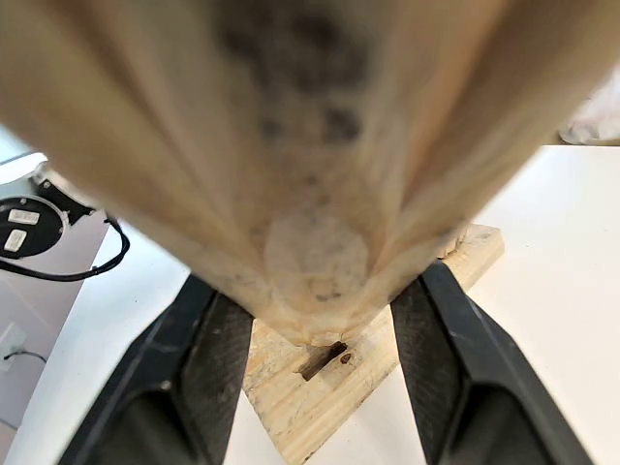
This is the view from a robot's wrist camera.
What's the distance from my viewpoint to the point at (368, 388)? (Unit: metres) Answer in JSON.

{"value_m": 0.182}

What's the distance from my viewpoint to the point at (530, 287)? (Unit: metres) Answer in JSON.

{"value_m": 0.216}

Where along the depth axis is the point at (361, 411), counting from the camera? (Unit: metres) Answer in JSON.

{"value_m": 0.178}

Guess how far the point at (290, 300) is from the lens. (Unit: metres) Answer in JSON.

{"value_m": 0.068}

